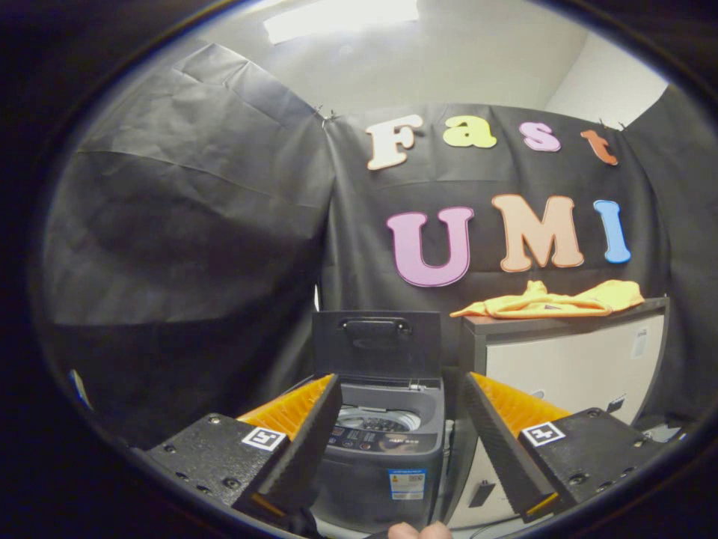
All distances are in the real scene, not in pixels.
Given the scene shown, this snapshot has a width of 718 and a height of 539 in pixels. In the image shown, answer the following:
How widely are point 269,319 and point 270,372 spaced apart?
181mm

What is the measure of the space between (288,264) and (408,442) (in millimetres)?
610

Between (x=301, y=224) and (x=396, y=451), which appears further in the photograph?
(x=301, y=224)

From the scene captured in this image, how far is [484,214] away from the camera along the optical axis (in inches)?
29.58

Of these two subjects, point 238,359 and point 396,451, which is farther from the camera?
point 238,359

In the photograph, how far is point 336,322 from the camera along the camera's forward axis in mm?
631

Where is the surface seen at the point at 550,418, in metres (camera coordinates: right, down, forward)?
(0.077, 0.074, 0.060)

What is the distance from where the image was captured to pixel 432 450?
0.280 m

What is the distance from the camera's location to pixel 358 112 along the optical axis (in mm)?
985

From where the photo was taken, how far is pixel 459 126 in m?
0.828

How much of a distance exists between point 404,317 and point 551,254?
58.7 centimetres

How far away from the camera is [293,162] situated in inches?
29.59

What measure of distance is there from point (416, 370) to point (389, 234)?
553 mm

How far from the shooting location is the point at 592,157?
0.607m

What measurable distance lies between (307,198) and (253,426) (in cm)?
81.5

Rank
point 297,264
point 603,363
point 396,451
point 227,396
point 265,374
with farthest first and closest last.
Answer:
point 297,264
point 265,374
point 227,396
point 396,451
point 603,363

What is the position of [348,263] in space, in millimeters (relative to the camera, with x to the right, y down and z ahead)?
(-41, -24, 901)

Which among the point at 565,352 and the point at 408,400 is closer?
the point at 565,352

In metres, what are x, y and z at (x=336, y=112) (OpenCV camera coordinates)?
(-0.171, -0.954, 1.053)

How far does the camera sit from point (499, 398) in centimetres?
9.3

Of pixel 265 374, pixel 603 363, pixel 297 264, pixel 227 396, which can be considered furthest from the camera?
pixel 297 264

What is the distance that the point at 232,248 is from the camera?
543mm

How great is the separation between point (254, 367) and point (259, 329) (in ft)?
0.418
